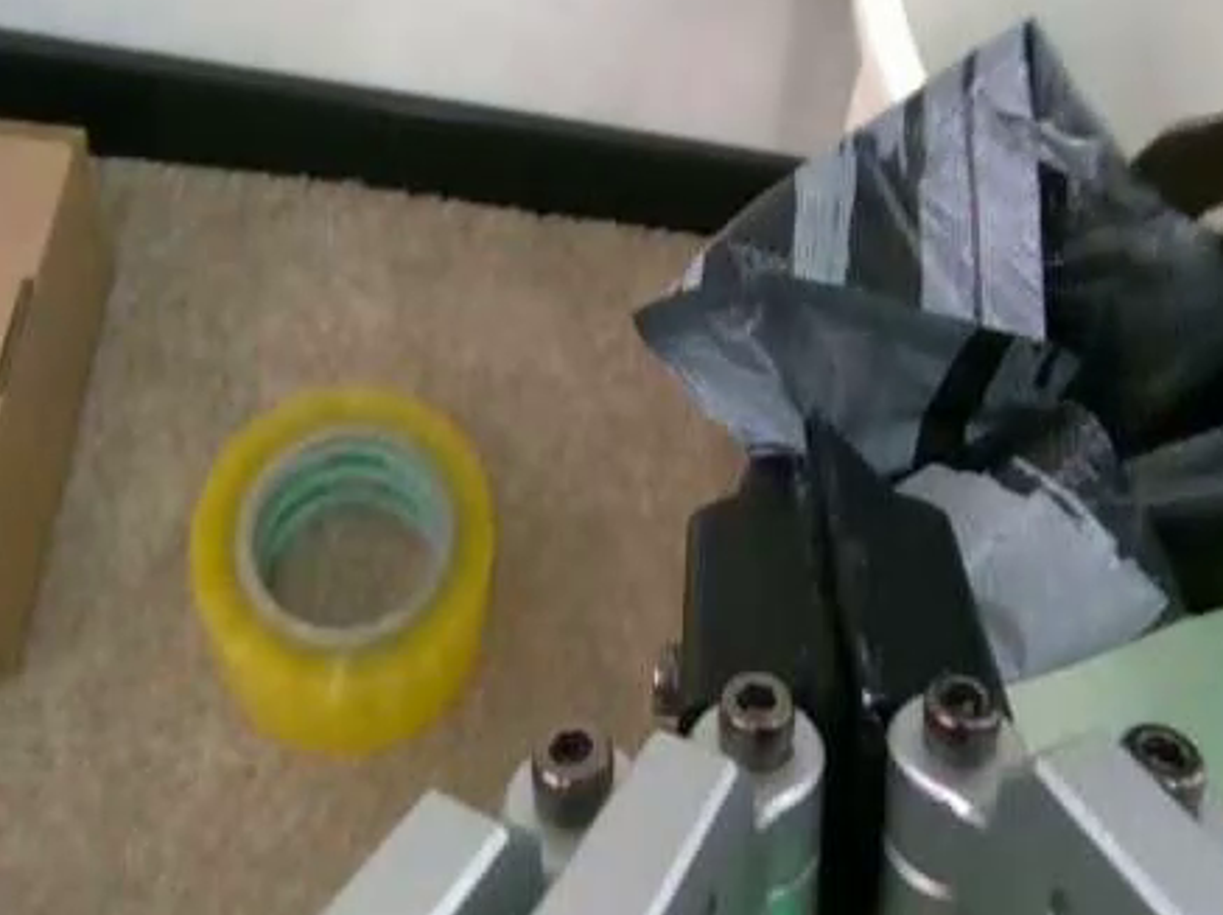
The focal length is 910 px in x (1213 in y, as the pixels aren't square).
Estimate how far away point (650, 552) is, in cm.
44.1
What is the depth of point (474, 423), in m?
0.437
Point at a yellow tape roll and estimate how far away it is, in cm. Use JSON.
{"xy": [351, 692], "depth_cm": 35.7}
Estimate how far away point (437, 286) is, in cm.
45.3
